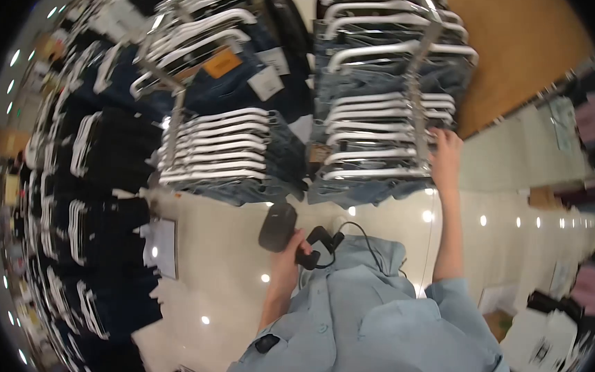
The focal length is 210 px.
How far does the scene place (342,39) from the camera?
368 mm

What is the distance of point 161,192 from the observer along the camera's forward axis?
191.3 cm

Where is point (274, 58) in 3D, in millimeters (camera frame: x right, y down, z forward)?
(-72, -380, 551)

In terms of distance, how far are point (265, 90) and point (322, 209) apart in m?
1.149

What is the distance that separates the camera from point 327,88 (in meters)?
0.435

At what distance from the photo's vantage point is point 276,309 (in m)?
0.383

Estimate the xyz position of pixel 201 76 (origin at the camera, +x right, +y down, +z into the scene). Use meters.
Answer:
(-0.260, -0.296, 0.481)

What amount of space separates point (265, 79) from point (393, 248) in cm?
58.5

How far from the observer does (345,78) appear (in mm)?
412

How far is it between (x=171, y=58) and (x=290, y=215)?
18.78 inches

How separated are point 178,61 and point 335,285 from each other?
2.182ft

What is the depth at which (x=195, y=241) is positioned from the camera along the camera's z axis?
1.772m

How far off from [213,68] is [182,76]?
0.285ft

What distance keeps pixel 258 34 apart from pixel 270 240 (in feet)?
1.655

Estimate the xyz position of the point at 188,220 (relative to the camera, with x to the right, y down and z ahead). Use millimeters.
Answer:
(-1000, 302, 1754)

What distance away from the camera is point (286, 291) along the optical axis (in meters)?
0.387

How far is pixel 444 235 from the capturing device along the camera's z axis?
37.6 centimetres

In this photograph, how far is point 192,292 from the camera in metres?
1.722
